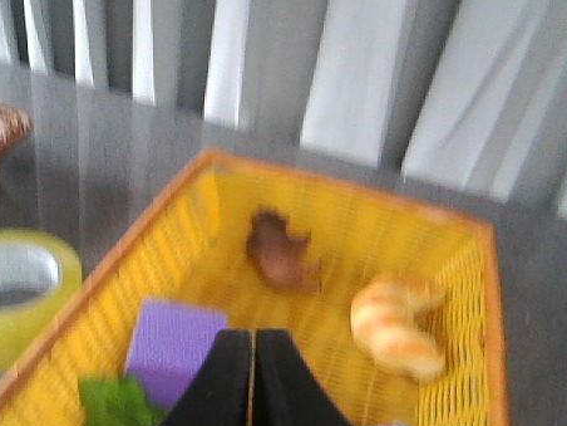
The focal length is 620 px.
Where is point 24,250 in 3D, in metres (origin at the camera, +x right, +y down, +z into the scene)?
(-0.214, 0.031, 0.503)

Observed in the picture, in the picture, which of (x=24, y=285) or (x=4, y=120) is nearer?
(x=24, y=285)

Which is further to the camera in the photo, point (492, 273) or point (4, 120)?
point (4, 120)

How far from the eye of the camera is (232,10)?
0.70 meters

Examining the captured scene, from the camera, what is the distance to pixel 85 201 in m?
0.62

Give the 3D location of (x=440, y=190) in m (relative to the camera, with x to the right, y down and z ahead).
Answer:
(0.186, -0.027, 0.747)

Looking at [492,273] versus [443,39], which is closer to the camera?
[492,273]

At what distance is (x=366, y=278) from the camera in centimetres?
58.7

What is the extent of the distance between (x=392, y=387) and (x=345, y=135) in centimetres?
36.2

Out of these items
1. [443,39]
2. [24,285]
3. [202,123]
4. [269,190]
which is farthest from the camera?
[202,123]

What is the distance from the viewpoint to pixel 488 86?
66.3 centimetres

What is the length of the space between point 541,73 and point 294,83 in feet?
0.88

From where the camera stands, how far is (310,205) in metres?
0.60

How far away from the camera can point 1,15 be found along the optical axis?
81.0 cm

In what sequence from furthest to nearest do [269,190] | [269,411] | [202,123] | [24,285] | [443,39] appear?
[202,123] > [443,39] > [269,190] > [24,285] > [269,411]

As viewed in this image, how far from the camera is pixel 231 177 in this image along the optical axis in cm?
60.3

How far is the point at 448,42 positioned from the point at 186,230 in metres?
0.34

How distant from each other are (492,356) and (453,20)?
0.37m

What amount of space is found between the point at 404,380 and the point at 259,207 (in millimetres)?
217

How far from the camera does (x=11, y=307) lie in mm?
493

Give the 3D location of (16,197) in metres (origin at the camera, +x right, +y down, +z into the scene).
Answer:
(-0.264, -0.015, 0.603)

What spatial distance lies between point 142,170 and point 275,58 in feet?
0.69

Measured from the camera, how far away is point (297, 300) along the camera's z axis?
54.6 centimetres
